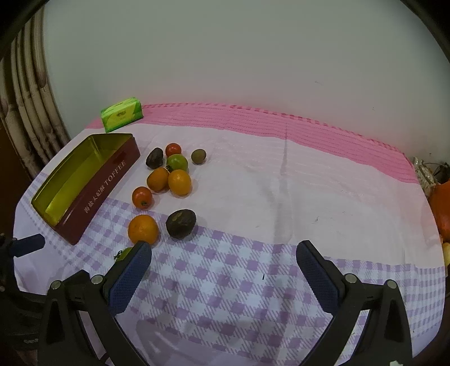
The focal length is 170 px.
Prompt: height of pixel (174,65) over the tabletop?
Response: around 134 millimeters

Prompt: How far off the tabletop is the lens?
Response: around 190 millimeters

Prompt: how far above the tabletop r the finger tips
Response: around 69 millimeters

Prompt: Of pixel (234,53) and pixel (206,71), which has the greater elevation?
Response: pixel (234,53)

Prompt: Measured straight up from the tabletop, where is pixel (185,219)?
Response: around 25 millimeters

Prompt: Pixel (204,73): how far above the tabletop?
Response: around 104 millimeters

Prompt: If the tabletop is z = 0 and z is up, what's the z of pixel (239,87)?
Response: around 63 millimeters

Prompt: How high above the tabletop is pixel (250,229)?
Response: around 0 millimeters

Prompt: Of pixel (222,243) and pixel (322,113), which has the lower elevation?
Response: pixel (222,243)

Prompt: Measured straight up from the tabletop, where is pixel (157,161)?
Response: around 16 millimeters

